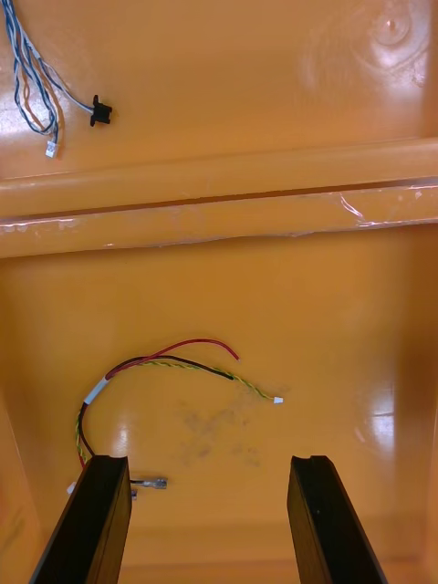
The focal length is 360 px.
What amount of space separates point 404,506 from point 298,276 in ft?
0.658

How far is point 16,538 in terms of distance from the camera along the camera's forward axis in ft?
0.851

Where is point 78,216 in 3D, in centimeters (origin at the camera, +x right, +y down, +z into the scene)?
(-5.5, -3.1, 15.0)

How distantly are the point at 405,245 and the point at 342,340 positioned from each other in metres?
0.070

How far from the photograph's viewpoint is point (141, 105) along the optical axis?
7.66 inches

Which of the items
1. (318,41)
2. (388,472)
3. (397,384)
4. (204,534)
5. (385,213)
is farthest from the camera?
(204,534)

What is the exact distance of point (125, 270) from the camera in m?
0.220

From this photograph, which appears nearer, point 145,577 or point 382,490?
point 382,490

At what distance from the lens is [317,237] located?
0.698 ft

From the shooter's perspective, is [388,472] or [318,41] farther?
[388,472]

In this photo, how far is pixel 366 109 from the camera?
19.3 cm

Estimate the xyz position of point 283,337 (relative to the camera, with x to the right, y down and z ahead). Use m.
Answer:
(0.046, 0.029, 0.231)

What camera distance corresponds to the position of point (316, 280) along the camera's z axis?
0.722 ft

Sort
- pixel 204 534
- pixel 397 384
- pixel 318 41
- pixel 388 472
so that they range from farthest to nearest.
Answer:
pixel 204 534 > pixel 388 472 > pixel 397 384 > pixel 318 41

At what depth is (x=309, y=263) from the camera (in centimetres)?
21.7

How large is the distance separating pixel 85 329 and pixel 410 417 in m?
0.228

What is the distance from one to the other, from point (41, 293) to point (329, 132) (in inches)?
7.73

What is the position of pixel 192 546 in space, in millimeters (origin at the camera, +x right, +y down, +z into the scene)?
(-15, 203, 284)

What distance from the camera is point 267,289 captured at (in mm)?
222

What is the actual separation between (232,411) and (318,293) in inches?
3.94

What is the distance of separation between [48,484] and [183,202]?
249mm

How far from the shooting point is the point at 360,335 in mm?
230

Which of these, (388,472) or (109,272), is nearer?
(109,272)
